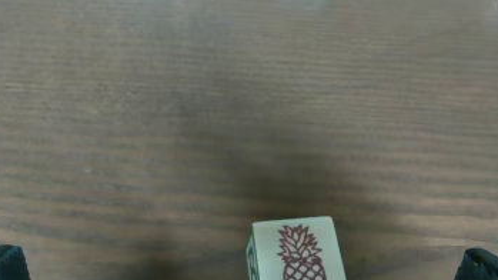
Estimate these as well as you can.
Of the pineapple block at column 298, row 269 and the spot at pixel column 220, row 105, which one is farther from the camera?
spot at pixel column 220, row 105

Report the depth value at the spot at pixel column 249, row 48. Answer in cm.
24.6

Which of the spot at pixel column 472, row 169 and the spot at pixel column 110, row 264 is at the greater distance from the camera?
spot at pixel column 472, row 169

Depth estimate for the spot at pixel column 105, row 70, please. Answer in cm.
22.9

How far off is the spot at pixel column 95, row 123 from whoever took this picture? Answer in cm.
21.5

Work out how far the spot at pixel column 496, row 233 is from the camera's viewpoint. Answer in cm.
20.9

